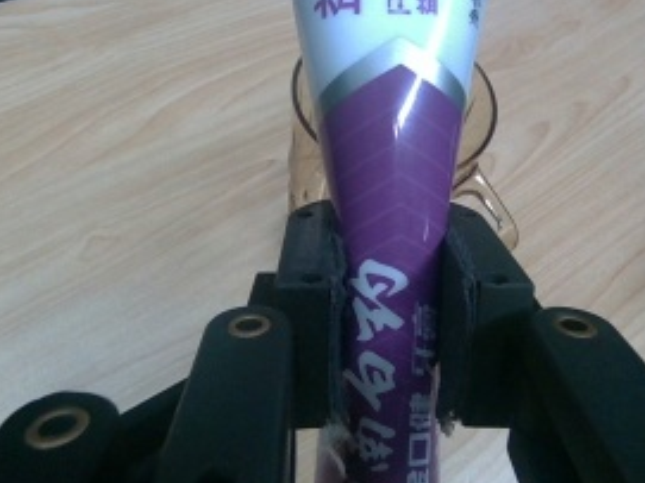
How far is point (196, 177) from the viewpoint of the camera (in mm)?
282

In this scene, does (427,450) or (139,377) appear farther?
(139,377)

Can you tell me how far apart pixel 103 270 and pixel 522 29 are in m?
0.319

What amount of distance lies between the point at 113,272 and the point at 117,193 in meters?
0.045

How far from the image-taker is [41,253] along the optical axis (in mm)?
255

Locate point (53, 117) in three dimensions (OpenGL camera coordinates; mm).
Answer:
(-151, 70, -291)

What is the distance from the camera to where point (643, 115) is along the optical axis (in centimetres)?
33.7

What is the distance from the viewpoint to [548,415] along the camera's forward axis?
0.067 meters

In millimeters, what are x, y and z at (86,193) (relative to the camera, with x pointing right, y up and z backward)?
(-123, 25, -272)

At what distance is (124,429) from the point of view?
0.212ft

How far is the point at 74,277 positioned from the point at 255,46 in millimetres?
180

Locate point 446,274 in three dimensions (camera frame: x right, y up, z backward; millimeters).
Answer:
(21, -6, -87)

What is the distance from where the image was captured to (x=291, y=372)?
6.6 centimetres

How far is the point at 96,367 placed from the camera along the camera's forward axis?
0.234 meters

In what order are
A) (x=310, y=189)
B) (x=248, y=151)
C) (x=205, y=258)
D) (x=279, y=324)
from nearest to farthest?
(x=279, y=324), (x=310, y=189), (x=205, y=258), (x=248, y=151)

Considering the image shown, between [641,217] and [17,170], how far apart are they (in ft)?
1.152

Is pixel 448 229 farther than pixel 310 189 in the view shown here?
No

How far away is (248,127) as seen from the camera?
30.1 centimetres

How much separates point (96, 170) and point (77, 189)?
0.047 ft

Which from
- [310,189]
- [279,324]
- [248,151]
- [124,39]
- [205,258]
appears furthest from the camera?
[124,39]

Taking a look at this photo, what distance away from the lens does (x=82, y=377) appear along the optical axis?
0.231 m

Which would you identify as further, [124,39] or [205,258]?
[124,39]

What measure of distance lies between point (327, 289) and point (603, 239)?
26.6cm
